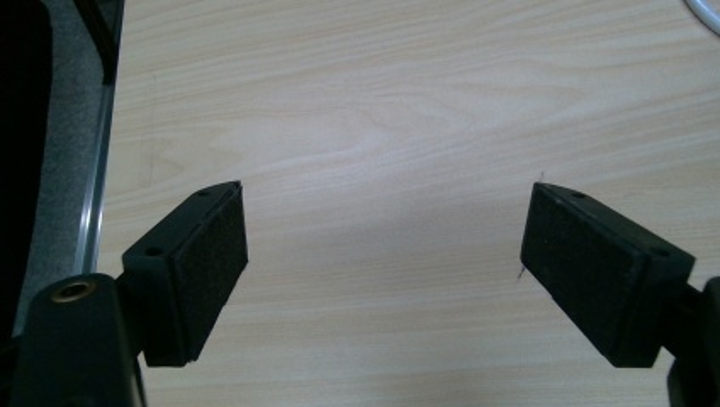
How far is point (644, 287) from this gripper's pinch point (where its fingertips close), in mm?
62

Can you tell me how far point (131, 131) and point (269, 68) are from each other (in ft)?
0.341

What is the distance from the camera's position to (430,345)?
17.9 centimetres

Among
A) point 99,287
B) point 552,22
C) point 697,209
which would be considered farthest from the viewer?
point 552,22

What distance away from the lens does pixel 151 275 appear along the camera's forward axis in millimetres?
69

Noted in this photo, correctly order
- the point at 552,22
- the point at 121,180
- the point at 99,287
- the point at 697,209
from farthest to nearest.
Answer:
1. the point at 121,180
2. the point at 552,22
3. the point at 697,209
4. the point at 99,287

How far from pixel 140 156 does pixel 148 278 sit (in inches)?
8.11

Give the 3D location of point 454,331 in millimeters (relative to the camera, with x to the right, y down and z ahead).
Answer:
(47, 63, 178)

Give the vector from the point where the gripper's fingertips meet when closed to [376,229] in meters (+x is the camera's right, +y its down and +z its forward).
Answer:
(-0.001, 0.008, 0.086)

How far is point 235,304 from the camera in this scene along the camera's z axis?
0.203 meters

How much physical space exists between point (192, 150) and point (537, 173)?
8.06 inches

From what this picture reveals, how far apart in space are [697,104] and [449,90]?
12.2cm

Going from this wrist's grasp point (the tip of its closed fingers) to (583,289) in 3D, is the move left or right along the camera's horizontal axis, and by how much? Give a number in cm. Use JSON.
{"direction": "right", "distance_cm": 4.1}

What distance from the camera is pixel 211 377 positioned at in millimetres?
195

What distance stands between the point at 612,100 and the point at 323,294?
0.183 m

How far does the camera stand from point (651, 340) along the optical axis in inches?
2.87

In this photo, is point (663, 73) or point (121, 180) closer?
point (663, 73)

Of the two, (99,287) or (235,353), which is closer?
(99,287)

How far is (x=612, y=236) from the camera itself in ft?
0.248

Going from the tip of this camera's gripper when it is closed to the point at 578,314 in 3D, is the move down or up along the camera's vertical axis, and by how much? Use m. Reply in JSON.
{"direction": "down", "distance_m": 0.020}

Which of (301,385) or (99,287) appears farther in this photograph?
(301,385)

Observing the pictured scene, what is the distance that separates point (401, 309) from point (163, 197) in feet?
0.529

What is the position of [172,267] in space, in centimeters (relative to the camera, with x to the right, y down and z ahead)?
(-3.5, 1.2, 7.0)

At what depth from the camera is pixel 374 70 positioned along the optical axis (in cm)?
22.4

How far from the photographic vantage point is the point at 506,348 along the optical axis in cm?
17.2

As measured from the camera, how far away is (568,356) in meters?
0.166

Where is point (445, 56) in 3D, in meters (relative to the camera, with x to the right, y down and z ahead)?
(0.052, -0.087, 0.217)
